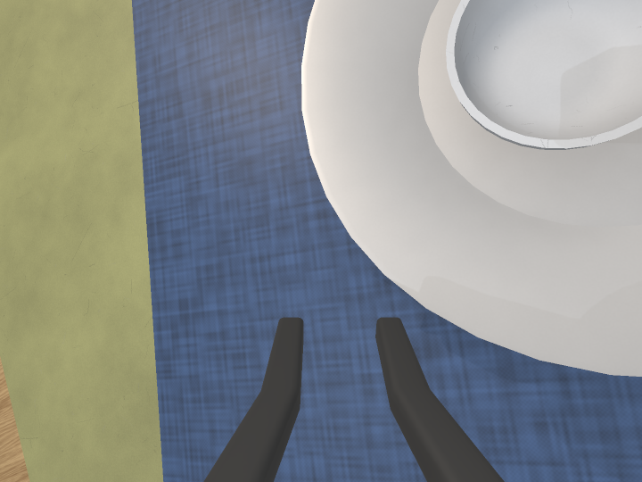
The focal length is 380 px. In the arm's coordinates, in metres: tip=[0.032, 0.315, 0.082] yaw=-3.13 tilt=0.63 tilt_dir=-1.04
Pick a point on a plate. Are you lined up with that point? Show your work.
Plate: at (472, 194)
Spot straight below the gripper: (375, 312)
Offset right in the picture: about 0.044 m
Offset up in the picture: about 0.051 m
Picture right, in the arm's axes = (cos(yaw), sin(yaw)) = (cos(-3.13), sin(-3.13)) = (-1.000, -0.012)
Picture up, in the arm's axes = (-sin(yaw), cos(yaw)) = (0.012, -1.000)
Move = offset right * picture right + offset up * picture up = 0.044 * (-1.000, -0.012) + 0.051 * (0.012, -1.000) = (-0.043, -0.052) m
Goal = tip + move = (0.032, 0.315) + (-0.043, -0.052) = (-0.011, 0.263) m
Length of the move = sqrt((-0.043)^2 + (-0.052)^2) = 0.067 m
Lined up (within 0.02 m)? 0.067 >= 0.02, so no
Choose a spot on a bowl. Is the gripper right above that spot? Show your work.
Bowl: at (548, 69)
Spot straight below the gripper: (375, 312)
Offset right in the picture: about 0.074 m
Offset up in the picture: about 0.100 m
Picture right, in the arm's axes = (cos(yaw), sin(yaw)) = (cos(-3.13), sin(-3.13)) = (-1.000, -0.012)
Picture up, in the arm's axes = (-sin(yaw), cos(yaw)) = (0.012, -1.000)
Move = offset right * picture right + offset up * picture up = 0.074 * (-1.000, -0.012) + 0.100 * (0.012, -1.000) = (-0.073, -0.101) m
Goal = tip + move = (0.032, 0.315) + (-0.073, -0.101) = (-0.041, 0.214) m
Length of the move = sqrt((-0.073)^2 + (-0.101)^2) = 0.125 m
Lined up (within 0.02 m)? 0.125 >= 0.02, so no
